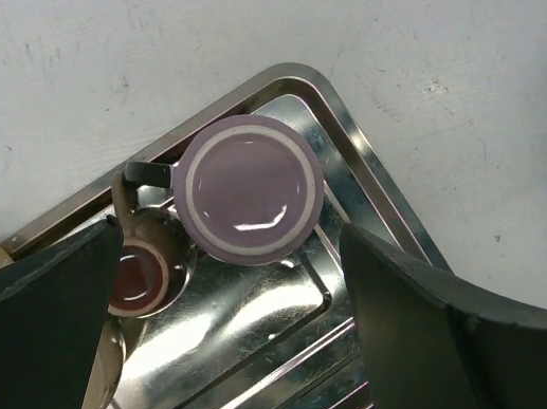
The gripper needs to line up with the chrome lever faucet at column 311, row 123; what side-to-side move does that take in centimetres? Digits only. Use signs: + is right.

not in this picture

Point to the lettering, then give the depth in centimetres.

not in this picture

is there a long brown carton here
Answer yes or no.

no

